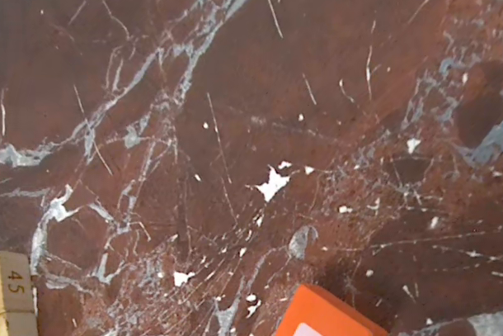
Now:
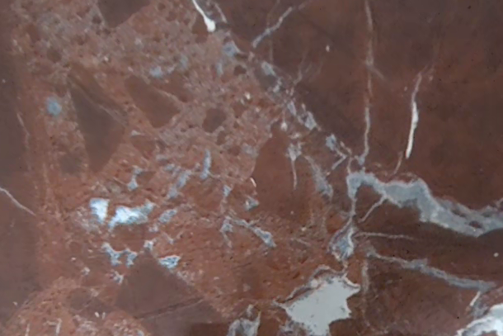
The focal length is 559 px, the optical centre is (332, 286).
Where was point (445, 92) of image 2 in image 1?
[13, 93]
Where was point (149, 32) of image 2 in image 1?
out of view
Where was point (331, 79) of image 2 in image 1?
out of view
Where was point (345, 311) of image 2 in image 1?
out of view
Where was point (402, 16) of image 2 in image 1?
out of view
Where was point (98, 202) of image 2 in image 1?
out of view
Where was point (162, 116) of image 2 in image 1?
out of view
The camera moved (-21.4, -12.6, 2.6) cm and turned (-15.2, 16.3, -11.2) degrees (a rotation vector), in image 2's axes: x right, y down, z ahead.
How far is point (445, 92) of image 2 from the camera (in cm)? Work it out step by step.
Same point in image 1: (13, 93)
Lens distortion: small, but non-square pixels can throw off triangulation
Estimated depth ≈ 14.9 cm
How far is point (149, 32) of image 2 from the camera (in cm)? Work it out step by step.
Same point in image 1: out of view, so can't triangulate
Estimated depth ≈ 15.7 cm
